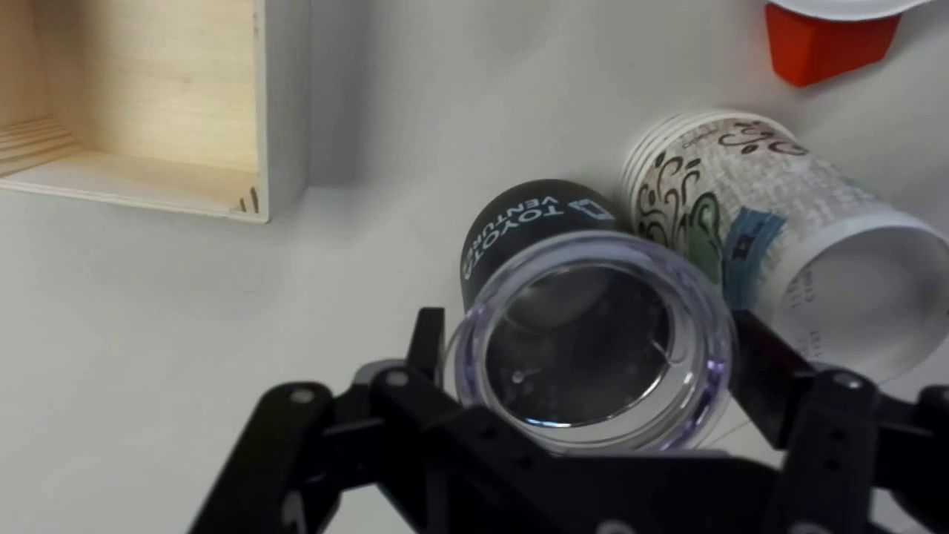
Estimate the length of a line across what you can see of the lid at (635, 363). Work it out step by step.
Real span ≈ 7.8 cm
Edges: (486, 283), (718, 408)
Span in pixels = sqrt((718 - 486)^2 + (408 - 283)^2) = 264 px
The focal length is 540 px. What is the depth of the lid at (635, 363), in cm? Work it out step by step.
Depth = focal length * real span / span in pixels = 540 * 7.8 / 264 = 16.0 cm
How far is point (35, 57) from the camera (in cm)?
26.3
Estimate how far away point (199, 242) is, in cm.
30.8
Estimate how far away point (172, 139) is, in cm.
28.3
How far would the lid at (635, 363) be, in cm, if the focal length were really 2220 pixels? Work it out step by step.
Depth = focal length * real span / span in pixels = 2220 * 7.8 / 264 = 65.6 cm
